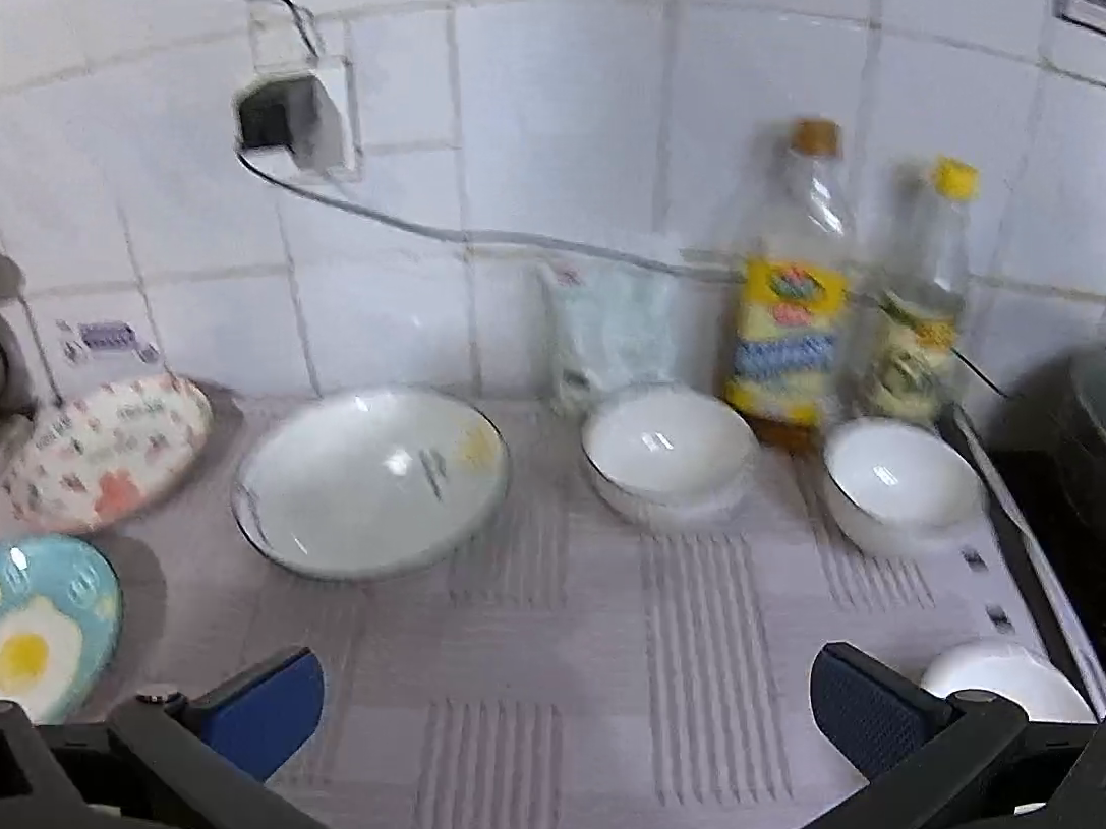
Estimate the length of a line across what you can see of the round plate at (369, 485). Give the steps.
Physical size ≈ 21.2 cm
Edge pixels: (233, 499), (508, 469)
Apparent size = √((508 - 233)² + (499 - 469)²) = 277 px
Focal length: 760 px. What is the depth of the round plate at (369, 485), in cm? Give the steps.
Distance from the camera = focal length · physical size / apparent size = 760 · 21.2 / 277 = 58.2 cm
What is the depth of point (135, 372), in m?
0.655
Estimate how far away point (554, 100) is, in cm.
49.6
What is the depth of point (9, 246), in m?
0.555
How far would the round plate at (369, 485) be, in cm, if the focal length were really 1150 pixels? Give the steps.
Distance from the camera = focal length · physical size / apparent size = 1150 · 21.2 / 277 = 88.0 cm
